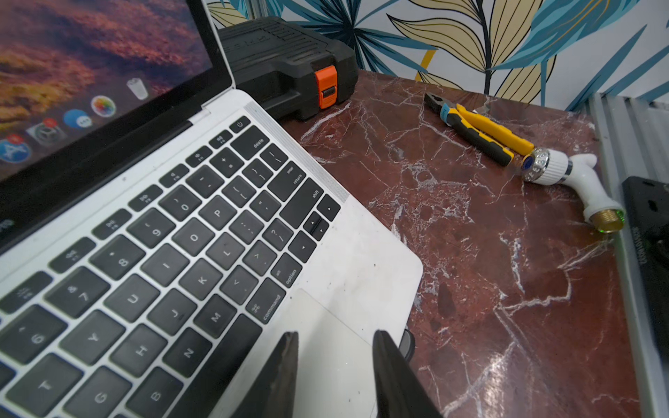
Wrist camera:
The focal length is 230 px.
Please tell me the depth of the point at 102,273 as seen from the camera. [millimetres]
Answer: about 114 mm
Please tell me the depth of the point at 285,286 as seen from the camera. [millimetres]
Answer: about 155 mm
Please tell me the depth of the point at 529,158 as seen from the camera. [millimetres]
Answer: about 281 mm
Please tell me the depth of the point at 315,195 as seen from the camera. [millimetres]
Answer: about 187 mm
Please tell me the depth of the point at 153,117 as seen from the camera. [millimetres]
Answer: about 142 mm
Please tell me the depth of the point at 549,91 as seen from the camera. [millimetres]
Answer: about 431 mm
